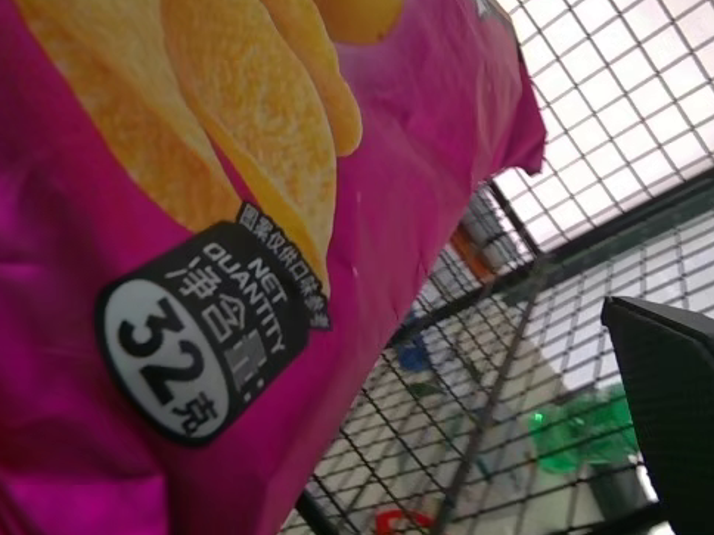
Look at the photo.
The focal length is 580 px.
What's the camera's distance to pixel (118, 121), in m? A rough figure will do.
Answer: 0.06 metres
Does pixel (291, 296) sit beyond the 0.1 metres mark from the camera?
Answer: nope
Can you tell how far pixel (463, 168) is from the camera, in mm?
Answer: 136 millimetres
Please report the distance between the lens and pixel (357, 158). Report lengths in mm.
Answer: 96 millimetres
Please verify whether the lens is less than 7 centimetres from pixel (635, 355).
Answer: nope
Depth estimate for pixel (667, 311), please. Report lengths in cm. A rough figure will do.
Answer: 9 centimetres
